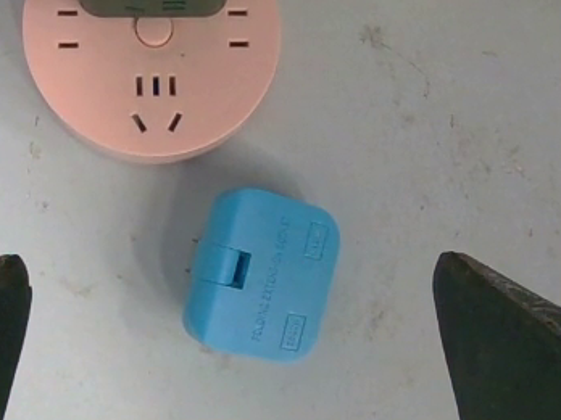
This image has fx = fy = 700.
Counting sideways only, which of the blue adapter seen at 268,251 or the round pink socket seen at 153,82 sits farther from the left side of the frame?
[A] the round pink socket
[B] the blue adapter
[B] the blue adapter
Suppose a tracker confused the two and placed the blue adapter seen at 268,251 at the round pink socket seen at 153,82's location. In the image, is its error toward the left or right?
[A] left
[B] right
[A] left
